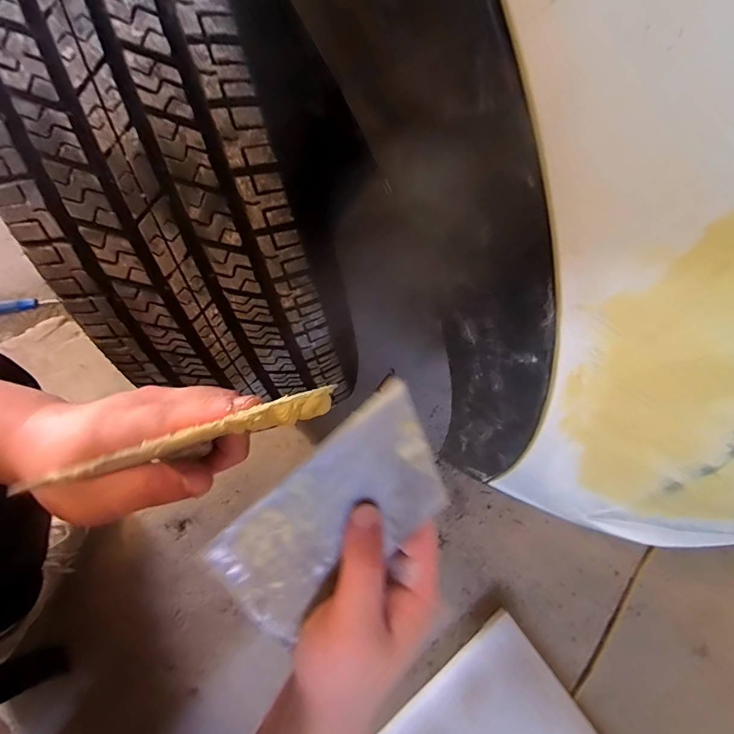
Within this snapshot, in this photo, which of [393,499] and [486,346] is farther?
[393,499]

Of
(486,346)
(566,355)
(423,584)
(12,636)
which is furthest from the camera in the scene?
(12,636)

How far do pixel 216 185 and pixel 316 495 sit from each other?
20.5 cm

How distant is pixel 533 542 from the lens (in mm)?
672

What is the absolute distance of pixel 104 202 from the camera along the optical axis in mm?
249

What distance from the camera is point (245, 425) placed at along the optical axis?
130 mm

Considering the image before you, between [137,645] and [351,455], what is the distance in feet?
2.13

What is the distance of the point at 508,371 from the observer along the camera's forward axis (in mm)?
206

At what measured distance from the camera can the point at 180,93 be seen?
0.773 feet

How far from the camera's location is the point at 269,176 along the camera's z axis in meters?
0.27

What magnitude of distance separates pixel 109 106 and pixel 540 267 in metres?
0.26

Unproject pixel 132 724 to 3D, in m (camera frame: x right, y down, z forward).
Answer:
(-0.338, 0.514, 0.571)

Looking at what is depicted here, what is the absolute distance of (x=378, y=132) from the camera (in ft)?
0.46

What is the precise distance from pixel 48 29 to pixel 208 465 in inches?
10.09

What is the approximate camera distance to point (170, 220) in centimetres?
26.1

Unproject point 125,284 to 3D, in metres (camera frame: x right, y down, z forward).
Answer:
(-0.167, -0.057, 0.276)

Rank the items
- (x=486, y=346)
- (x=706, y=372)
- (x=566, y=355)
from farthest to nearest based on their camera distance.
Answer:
(x=486, y=346)
(x=566, y=355)
(x=706, y=372)

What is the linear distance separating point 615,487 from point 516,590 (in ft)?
1.71

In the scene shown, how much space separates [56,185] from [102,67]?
7.3cm

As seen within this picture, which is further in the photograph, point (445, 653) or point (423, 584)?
point (445, 653)

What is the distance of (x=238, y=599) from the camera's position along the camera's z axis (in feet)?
0.71

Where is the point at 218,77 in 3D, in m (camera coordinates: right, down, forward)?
(-0.089, -0.174, 0.239)

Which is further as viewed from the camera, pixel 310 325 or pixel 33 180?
pixel 310 325
